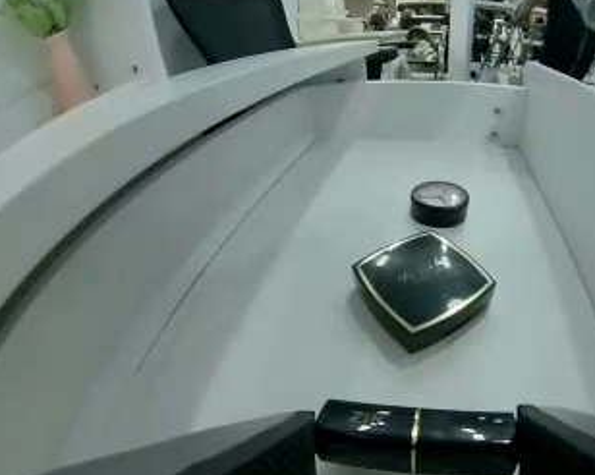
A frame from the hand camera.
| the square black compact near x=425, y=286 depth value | 143 mm |
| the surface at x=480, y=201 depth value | 225 mm |
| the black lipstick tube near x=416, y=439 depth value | 81 mm |
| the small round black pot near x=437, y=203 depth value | 208 mm |
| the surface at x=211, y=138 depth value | 245 mm |
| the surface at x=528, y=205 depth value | 204 mm |
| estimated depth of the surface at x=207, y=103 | 115 mm |
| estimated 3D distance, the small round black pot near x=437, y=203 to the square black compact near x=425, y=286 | 93 mm |
